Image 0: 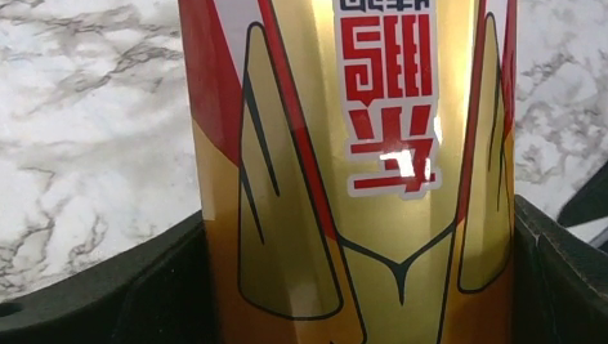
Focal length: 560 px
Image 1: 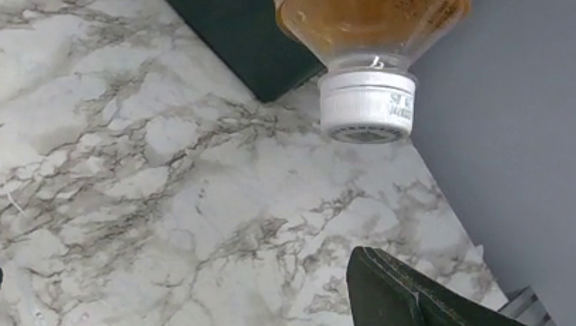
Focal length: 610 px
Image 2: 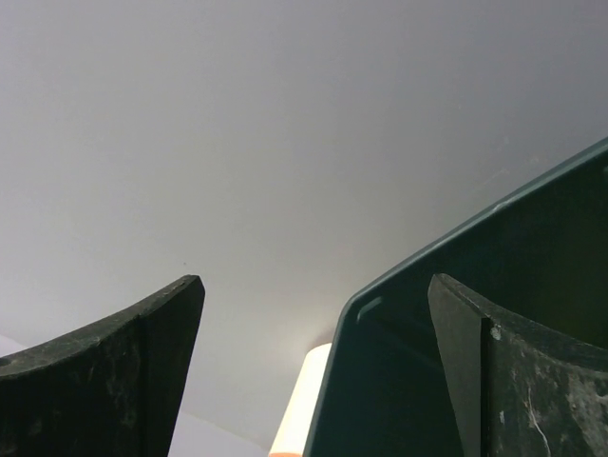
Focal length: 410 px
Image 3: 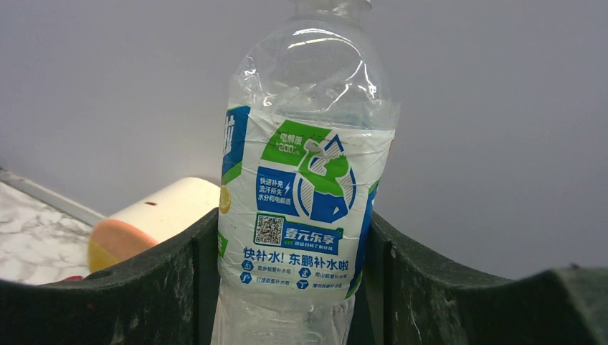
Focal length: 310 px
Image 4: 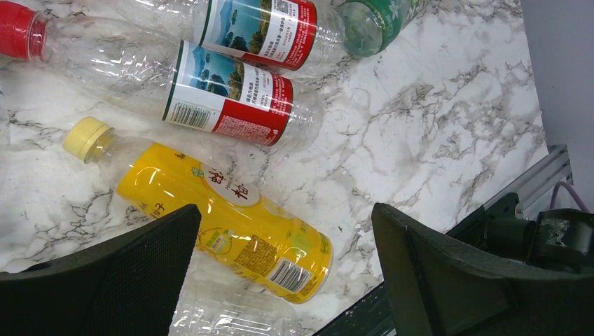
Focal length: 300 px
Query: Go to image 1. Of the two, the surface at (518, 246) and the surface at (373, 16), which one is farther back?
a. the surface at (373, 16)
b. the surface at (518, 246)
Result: b
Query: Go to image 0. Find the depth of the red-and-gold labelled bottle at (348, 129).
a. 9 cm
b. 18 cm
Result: a
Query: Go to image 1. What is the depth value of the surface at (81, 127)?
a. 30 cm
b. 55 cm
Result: b
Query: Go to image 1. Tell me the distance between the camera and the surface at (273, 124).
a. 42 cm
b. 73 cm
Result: b
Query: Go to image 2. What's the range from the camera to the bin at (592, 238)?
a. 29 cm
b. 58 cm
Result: a
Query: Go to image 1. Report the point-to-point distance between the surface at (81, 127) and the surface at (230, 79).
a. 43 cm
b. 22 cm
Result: b
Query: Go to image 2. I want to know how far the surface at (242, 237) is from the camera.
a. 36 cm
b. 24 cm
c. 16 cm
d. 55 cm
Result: d
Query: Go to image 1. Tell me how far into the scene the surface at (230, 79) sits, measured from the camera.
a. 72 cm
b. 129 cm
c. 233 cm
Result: a
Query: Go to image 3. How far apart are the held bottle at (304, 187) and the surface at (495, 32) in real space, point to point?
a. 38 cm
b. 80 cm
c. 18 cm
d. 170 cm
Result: a
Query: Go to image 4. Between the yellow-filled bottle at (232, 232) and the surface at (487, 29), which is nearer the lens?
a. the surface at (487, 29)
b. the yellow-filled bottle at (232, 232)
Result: b
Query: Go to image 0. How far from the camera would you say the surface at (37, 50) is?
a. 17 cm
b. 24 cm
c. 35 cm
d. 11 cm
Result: c
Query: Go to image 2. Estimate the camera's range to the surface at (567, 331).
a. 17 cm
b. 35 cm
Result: b
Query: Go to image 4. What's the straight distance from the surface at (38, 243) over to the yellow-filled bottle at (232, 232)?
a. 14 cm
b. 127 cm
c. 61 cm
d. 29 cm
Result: a
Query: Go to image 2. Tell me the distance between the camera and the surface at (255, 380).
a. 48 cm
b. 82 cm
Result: b
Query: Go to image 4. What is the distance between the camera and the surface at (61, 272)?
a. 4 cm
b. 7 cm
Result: b
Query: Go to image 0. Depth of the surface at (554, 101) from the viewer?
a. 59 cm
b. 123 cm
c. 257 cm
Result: a
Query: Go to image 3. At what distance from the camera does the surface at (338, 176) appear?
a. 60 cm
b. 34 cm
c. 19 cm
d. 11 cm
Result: d
